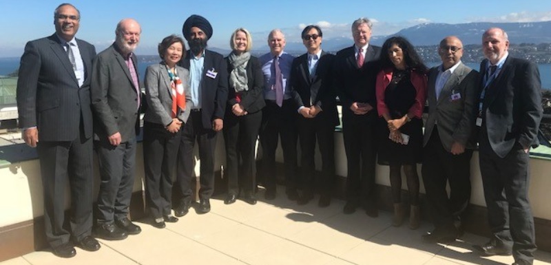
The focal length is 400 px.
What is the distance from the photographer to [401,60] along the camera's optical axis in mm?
3434

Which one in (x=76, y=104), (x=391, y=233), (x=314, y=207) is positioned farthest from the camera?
(x=314, y=207)

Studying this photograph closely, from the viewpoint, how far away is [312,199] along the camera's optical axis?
444 centimetres

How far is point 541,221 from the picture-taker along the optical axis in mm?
3113

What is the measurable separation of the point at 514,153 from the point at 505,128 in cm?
18

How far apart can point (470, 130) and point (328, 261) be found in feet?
4.78

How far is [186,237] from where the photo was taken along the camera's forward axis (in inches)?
137

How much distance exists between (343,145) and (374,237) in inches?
45.1

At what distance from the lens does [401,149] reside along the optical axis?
351 cm

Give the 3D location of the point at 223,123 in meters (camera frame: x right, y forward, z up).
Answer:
(-0.54, 4.17, 0.09)

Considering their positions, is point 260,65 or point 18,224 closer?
point 18,224

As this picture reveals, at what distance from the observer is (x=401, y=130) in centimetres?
351

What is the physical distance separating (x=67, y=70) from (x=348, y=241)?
259cm

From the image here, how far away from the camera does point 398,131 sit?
137 inches

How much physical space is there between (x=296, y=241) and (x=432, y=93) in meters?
1.66

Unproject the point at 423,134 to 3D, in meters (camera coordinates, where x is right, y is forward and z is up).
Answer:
(1.30, 3.54, -0.02)

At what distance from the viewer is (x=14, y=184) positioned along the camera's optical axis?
9.94 feet

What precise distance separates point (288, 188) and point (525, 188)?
231cm

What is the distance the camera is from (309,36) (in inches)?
155

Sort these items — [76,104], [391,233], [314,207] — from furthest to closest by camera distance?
[314,207]
[391,233]
[76,104]

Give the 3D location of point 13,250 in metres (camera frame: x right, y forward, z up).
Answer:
(-2.00, 3.07, -0.90)

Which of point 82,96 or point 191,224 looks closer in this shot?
point 82,96

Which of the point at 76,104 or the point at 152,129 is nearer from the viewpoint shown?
the point at 76,104
